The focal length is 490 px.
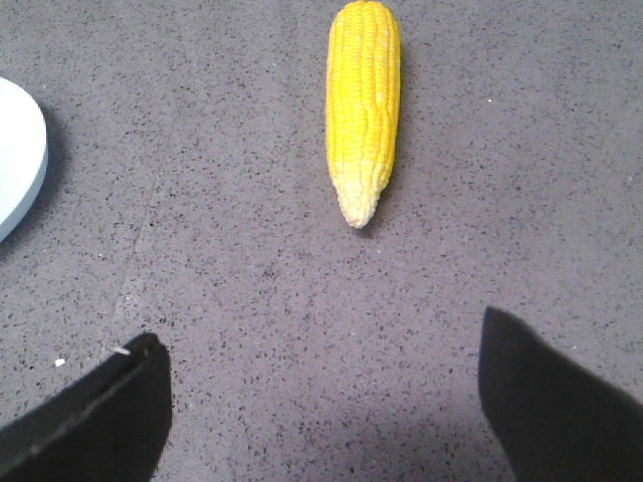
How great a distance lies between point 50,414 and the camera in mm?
80

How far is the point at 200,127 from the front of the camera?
14.06 inches

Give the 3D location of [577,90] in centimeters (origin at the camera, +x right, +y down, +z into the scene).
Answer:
(19.2, -10.3, 37.0)

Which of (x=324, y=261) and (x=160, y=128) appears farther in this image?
(x=160, y=128)

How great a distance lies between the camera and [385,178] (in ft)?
0.977

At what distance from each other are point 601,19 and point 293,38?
10.11 inches

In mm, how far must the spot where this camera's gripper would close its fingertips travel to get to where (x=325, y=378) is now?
149

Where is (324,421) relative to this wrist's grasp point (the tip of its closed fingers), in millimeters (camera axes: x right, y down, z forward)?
(0, 64, 131)

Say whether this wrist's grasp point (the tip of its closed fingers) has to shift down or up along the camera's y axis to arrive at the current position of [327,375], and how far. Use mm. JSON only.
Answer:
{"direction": "down", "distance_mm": 44}

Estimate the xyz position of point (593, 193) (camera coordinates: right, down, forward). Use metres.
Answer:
(0.176, -0.023, 0.319)

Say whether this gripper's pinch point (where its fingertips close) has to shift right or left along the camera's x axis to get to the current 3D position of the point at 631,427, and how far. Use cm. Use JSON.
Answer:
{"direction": "right", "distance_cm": 4.2}

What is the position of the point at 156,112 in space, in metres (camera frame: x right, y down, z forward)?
(-0.119, -0.085, 0.365)

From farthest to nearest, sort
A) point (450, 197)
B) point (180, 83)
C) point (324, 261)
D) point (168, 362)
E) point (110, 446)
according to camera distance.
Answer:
point (180, 83), point (450, 197), point (324, 261), point (168, 362), point (110, 446)

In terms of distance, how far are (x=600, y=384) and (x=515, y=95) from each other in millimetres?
325

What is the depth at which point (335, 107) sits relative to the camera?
31.2 centimetres

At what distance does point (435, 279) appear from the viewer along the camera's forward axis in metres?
0.288

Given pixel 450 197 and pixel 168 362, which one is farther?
pixel 450 197

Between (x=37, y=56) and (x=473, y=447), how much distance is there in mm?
420

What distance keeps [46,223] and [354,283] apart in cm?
19.7

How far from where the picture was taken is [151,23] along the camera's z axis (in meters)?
0.423

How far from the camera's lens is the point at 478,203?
1.038ft

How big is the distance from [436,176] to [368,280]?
91 mm

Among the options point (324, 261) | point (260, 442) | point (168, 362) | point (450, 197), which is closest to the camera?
point (168, 362)

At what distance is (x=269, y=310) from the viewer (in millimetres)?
279

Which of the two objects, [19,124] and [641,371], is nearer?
[641,371]

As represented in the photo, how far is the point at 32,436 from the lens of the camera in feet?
0.241

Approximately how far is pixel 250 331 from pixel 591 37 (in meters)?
0.358
